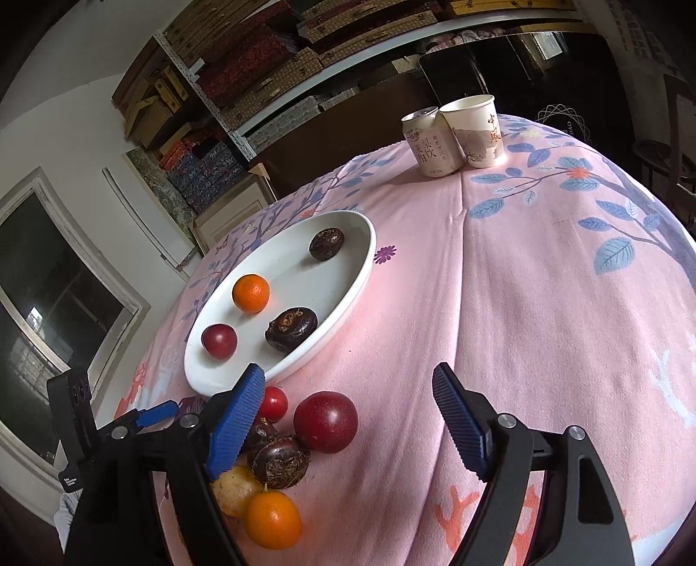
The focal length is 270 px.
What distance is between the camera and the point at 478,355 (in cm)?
14.2

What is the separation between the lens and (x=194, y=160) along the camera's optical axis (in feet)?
4.05

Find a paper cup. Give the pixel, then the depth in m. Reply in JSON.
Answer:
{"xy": [476, 130], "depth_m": 0.237}

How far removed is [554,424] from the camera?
9.0cm

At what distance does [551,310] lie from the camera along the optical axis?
0.13m

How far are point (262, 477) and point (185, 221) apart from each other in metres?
1.75

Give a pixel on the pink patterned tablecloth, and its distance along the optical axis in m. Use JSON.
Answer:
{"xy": [522, 304], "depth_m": 0.143}

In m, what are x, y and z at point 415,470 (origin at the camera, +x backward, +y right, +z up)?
(-0.116, 0.034, -0.090)

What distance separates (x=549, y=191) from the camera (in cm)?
18.1

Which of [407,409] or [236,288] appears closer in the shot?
[407,409]

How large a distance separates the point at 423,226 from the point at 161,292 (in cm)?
149.9

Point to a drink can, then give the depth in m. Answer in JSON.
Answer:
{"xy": [429, 142], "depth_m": 0.284}

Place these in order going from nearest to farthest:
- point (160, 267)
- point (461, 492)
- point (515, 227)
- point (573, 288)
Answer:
point (461, 492) < point (573, 288) < point (515, 227) < point (160, 267)

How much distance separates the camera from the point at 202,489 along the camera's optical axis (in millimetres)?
44

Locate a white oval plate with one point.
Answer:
(348, 287)

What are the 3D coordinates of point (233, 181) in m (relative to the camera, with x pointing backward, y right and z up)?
(-1.318, -0.660, 0.654)

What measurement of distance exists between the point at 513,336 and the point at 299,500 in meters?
0.17

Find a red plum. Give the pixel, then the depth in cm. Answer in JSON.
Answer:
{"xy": [219, 341], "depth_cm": 24.7}

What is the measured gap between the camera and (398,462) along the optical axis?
0.12 m

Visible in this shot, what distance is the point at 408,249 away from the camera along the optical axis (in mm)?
248

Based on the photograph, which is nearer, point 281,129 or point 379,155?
point 379,155

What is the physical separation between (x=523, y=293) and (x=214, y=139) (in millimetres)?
1752
